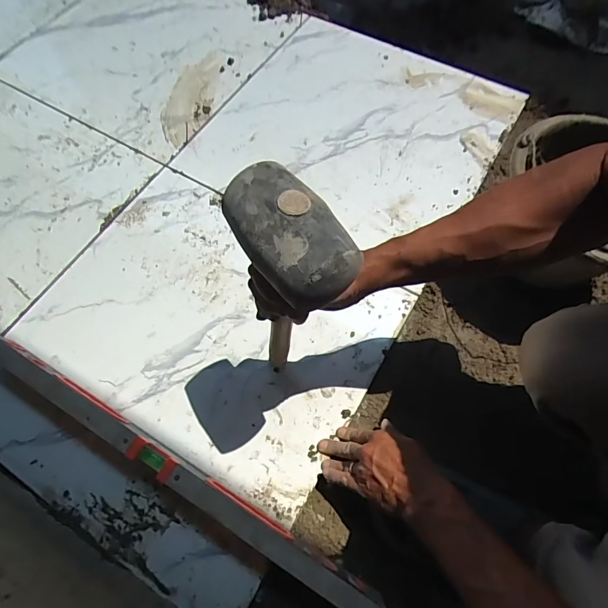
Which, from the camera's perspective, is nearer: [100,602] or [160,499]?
[100,602]

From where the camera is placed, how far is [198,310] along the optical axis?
58.5cm

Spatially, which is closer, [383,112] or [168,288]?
[168,288]

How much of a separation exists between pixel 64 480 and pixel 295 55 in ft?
2.787

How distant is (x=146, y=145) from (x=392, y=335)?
1.843ft

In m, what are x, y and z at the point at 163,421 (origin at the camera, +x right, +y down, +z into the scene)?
(-0.189, 0.159, 0.520)

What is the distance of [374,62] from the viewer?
0.800 meters

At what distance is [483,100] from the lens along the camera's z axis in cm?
75.5

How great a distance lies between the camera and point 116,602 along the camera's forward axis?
1.197ft

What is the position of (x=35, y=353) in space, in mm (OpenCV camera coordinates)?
(-388, 72, 557)

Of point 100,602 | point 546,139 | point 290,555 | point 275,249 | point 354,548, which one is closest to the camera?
point 275,249

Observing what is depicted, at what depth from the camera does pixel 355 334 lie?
0.564 m

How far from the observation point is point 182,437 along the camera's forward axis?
1.677 feet

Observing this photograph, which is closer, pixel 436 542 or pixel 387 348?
pixel 436 542

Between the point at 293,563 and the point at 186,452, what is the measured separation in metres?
0.191

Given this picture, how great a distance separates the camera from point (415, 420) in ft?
1.715

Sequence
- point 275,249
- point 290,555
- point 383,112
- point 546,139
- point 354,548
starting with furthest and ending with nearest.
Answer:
1. point 383,112
2. point 546,139
3. point 354,548
4. point 290,555
5. point 275,249

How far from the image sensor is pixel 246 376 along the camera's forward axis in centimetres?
54.3

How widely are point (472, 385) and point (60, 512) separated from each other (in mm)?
560

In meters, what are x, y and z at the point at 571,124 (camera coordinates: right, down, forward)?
(0.378, -0.253, 0.543)

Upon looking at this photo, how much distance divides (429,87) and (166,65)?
21.16 inches

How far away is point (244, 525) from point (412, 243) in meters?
0.350

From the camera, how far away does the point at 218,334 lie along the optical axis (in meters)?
0.567
